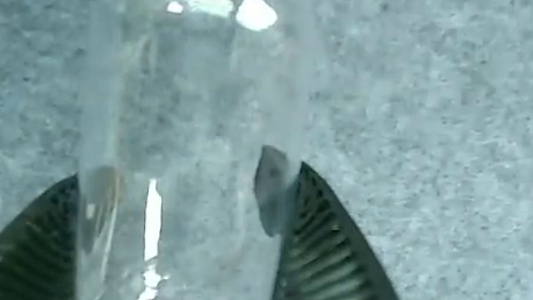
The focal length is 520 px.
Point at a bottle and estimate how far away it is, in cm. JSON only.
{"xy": [199, 72], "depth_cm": 11.2}
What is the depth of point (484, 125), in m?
0.145
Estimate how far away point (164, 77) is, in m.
0.111
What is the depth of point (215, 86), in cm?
11.3
